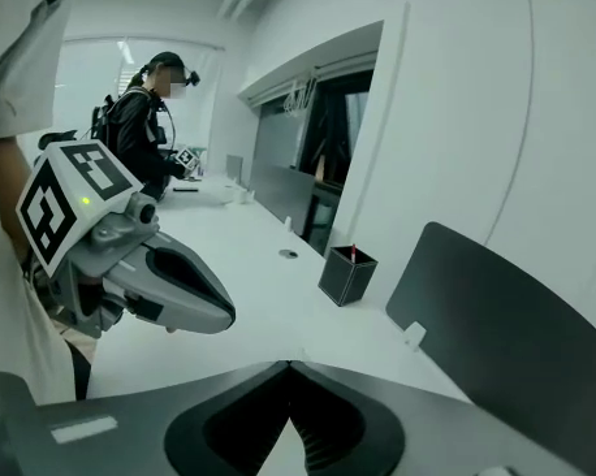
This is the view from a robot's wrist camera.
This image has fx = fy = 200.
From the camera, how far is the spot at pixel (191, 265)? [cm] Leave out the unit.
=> 16.7
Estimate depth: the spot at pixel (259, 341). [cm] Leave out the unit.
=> 30.0
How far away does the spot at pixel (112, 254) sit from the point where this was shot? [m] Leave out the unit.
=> 0.105
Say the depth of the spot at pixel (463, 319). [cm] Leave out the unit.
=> 26.5
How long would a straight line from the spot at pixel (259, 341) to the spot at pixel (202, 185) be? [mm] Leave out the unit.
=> 1311
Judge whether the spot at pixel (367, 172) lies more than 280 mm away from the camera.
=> Yes.
